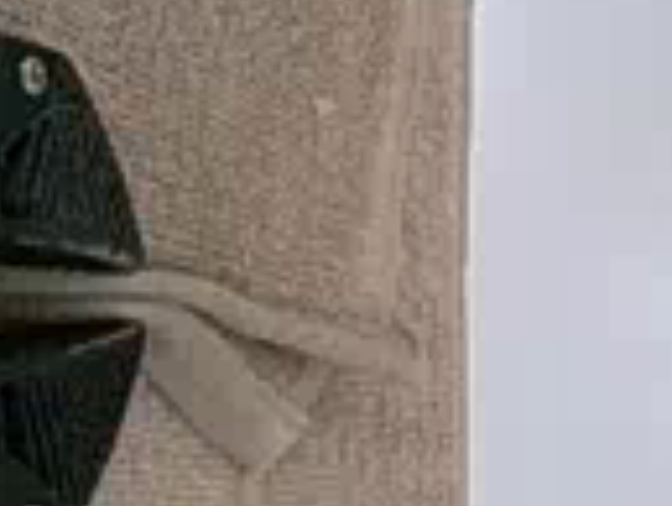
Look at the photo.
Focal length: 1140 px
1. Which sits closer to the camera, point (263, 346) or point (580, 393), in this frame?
Point (263, 346).
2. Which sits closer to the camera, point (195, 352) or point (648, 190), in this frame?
Point (195, 352).
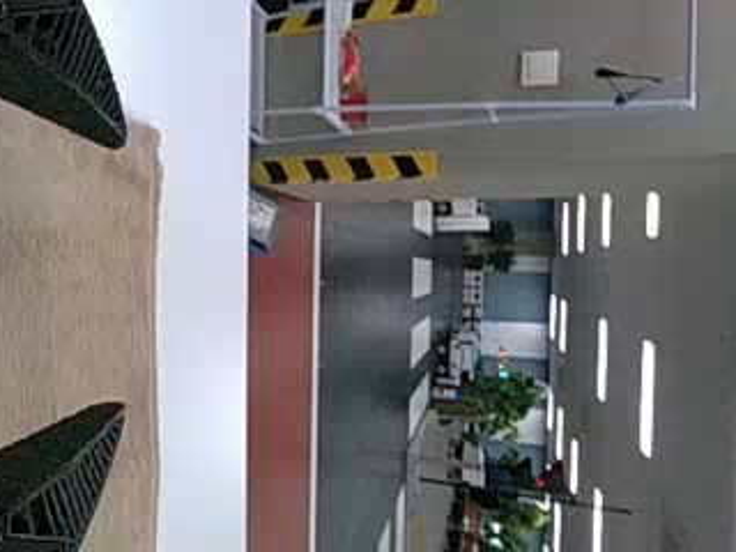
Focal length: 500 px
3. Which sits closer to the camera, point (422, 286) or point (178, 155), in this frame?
Point (178, 155).
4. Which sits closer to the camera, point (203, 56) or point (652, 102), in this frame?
Point (203, 56).
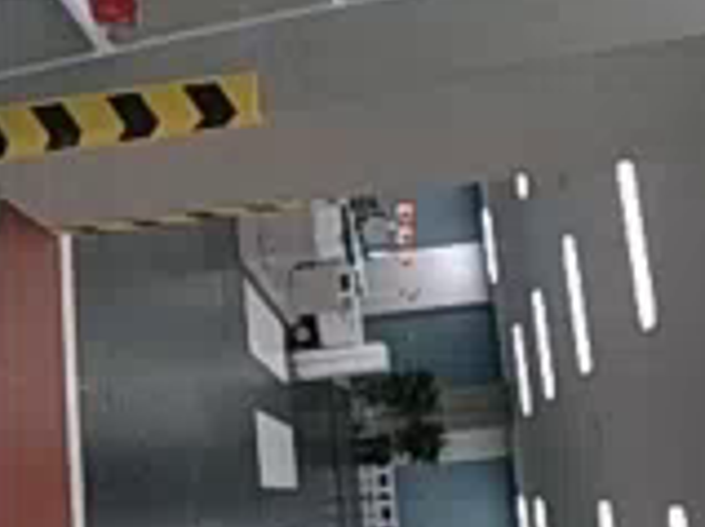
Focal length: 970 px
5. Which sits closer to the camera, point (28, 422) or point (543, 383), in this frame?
Point (28, 422).
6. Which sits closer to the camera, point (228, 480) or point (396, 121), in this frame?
Point (396, 121).
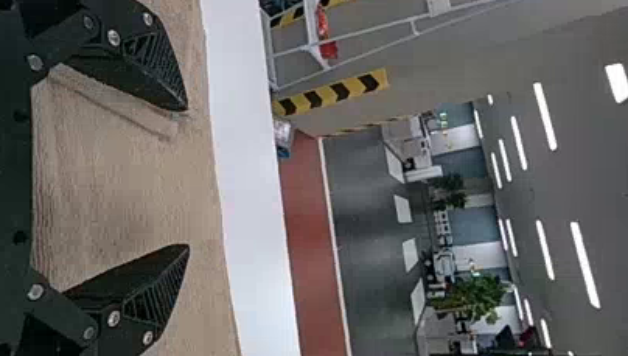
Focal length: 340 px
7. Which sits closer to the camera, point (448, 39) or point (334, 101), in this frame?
Point (448, 39).
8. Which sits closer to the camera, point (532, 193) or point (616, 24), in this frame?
Point (616, 24).
